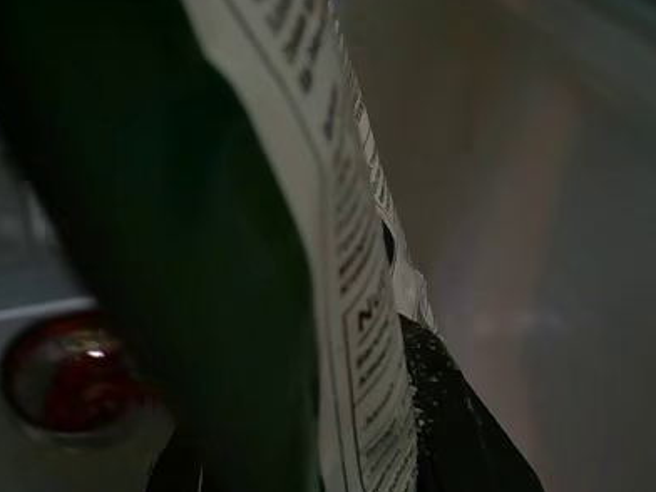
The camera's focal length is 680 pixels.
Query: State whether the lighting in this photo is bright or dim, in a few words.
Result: The lighting is dim
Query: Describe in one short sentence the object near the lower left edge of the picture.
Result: It is a blurry, rounded, shiny object that looks dark red.
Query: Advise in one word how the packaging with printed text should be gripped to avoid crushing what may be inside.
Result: Gently
Query: Tell me the distance from the viewpoint to the point at [211, 392]. (Unit: inches) Leave out the unit.
Result: 2.2
Query: Depth estimate for the bag located at [226, 153], please. (Unit: inches) Leave out the unit.
Result: 2.0
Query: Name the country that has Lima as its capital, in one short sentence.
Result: Lima is the capital of Peru.
Query: Does the gap between the lens and the point at [9, 374] exceed 20 inches? (Y/N)
Result: Y
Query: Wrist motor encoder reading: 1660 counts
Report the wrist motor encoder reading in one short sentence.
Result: The wrist motor encoder reads 1660 counts.
